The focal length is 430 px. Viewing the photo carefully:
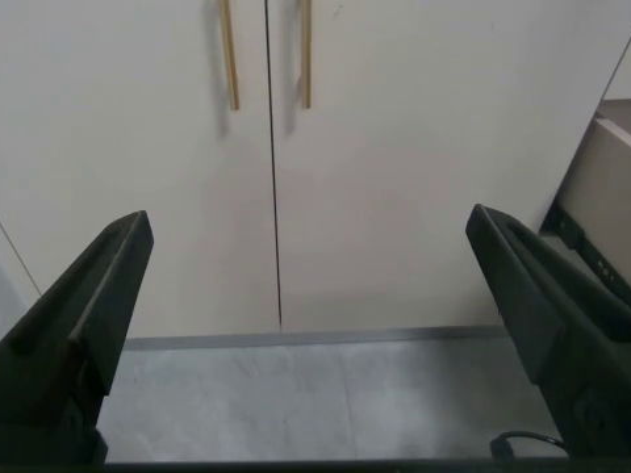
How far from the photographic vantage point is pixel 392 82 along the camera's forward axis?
520 millimetres

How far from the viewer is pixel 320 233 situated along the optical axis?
0.668m

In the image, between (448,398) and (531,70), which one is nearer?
(531,70)

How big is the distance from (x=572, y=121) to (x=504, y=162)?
9.3cm

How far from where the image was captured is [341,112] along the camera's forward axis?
0.538 meters

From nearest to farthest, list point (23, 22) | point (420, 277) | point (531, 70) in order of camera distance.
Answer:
point (23, 22)
point (531, 70)
point (420, 277)

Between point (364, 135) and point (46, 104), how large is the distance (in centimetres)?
39.7

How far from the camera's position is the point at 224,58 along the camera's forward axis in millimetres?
479

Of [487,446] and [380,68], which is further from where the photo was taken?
[487,446]

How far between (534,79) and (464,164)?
130mm

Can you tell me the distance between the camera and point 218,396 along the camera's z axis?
0.841 m

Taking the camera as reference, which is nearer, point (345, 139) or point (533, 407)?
point (345, 139)

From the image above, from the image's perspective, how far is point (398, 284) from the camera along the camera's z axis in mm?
765

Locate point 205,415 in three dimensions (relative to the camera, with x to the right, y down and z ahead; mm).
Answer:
(-214, 350, 808)

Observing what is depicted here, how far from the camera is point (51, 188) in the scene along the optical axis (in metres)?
0.565

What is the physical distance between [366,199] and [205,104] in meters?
0.261

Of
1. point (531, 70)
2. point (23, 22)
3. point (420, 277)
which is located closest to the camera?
point (23, 22)

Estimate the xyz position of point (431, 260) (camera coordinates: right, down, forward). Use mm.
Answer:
(193, 41, 730)

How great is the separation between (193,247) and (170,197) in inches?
3.91

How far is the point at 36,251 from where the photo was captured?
0.633m

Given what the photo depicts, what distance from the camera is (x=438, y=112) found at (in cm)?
55.2

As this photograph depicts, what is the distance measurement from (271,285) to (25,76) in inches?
18.20

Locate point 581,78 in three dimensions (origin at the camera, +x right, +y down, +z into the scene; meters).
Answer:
(0.323, -0.193, 0.543)
